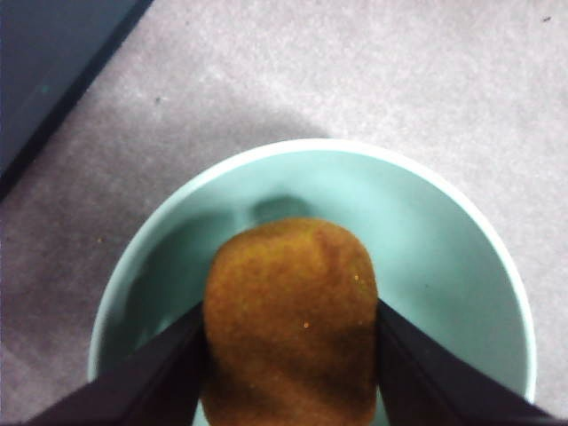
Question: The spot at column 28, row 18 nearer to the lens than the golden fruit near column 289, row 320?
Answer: Nope.

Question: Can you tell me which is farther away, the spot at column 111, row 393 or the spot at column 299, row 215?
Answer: The spot at column 299, row 215.

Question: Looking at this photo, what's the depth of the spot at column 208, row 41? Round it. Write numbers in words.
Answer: Seventeen centimetres.

